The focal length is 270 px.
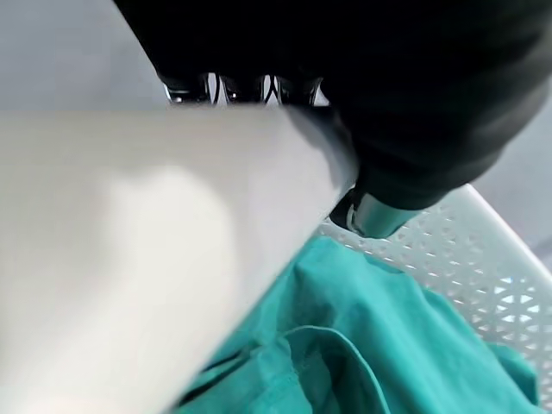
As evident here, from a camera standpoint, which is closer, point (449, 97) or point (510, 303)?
point (449, 97)

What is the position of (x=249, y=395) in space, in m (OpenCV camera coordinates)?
(-0.015, 0.083, 0.129)

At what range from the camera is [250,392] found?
13.0cm

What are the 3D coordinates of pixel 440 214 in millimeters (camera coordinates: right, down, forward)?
(106, -5, 181)

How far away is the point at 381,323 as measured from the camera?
142mm

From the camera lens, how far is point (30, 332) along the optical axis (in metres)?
0.033

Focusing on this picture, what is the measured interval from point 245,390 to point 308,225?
0.336 feet

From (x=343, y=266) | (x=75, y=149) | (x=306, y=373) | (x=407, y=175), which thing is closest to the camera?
(x=75, y=149)

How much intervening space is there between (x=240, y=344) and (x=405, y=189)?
0.391 ft

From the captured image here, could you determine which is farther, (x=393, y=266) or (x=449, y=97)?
(x=393, y=266)

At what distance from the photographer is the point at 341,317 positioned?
0.148m

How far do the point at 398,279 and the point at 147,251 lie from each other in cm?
16.7

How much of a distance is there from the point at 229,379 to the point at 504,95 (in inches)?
5.75

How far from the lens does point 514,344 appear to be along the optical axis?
0.173 metres

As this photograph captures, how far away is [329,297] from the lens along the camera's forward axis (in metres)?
0.152

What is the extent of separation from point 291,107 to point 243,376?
12.4 centimetres

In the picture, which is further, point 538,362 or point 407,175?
point 538,362

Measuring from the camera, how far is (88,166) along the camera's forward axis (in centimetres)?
4.4

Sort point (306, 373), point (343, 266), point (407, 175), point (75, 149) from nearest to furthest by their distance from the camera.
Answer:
point (75, 149) → point (407, 175) → point (306, 373) → point (343, 266)

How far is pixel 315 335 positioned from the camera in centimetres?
14.1

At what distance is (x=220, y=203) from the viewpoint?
0.171 feet

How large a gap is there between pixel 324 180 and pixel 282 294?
0.103m

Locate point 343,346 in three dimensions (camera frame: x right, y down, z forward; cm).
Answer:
(3.1, 6.2, 13.6)
